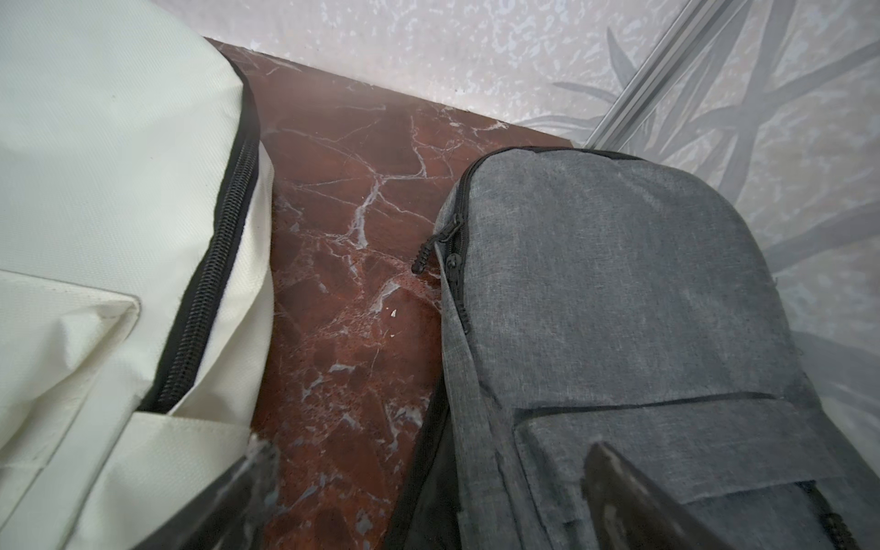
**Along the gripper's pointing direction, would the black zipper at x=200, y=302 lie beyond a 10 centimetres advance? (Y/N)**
N

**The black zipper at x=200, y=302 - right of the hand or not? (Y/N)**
N

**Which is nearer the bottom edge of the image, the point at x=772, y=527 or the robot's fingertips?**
the point at x=772, y=527

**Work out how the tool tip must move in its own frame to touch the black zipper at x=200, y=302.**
9.8 centimetres to the left, 2.0 centimetres up, 4.9 centimetres forward

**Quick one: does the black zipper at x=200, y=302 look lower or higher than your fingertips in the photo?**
higher

